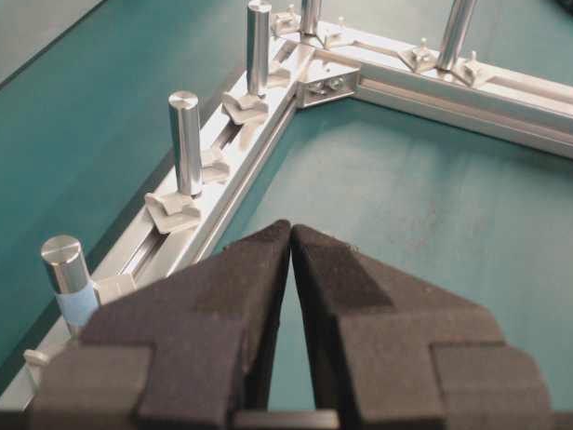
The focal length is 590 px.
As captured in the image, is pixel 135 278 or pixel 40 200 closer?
pixel 135 278

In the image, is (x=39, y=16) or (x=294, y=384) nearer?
(x=294, y=384)

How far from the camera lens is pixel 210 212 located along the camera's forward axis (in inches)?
10.35

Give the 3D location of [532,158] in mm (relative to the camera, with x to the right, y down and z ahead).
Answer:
(144, -33, 347)

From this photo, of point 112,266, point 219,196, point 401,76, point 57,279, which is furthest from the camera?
point 401,76

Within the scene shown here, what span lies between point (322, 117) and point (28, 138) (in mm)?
170

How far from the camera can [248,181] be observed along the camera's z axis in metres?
0.306

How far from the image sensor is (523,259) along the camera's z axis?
0.296m

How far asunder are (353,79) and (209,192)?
0.445ft

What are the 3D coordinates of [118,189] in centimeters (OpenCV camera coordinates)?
(-8.8, -1.3, 30.8)

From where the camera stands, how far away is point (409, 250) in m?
0.293

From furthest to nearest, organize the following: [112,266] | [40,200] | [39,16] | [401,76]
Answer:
[39,16], [401,76], [40,200], [112,266]

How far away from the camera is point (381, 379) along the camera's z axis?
0.071 m

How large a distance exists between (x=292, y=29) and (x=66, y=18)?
163mm

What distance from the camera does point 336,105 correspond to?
366 mm

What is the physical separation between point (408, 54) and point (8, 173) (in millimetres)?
235

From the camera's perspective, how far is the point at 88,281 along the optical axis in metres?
0.200

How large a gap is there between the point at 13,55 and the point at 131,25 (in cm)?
8.4

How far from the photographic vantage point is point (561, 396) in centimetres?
24.6

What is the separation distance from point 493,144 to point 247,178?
15.3cm

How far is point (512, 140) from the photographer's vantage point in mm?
353

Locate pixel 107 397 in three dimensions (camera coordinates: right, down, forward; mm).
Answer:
(-21, 21, 67)

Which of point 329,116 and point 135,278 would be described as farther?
point 329,116
